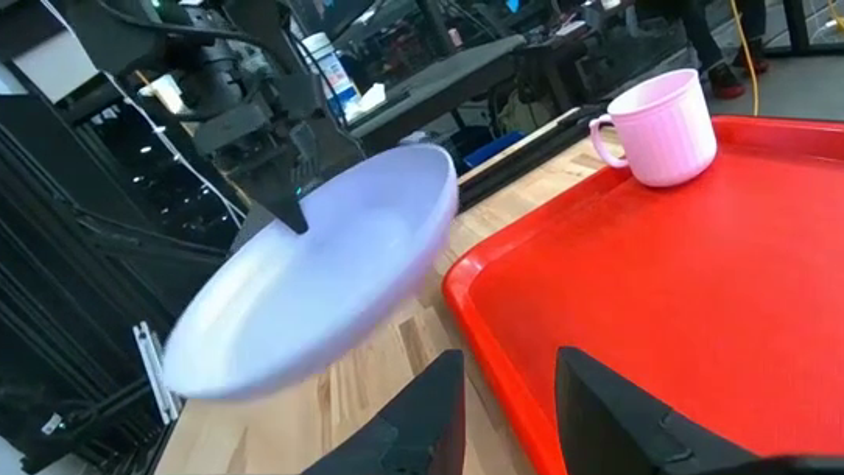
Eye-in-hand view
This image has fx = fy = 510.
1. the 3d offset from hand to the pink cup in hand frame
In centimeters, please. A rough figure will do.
18 cm right, 4 cm up, 40 cm forward
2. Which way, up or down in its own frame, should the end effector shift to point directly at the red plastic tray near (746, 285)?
down
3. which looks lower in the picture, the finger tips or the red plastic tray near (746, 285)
the finger tips
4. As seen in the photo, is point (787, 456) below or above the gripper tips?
below
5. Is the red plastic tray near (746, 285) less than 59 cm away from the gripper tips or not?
yes
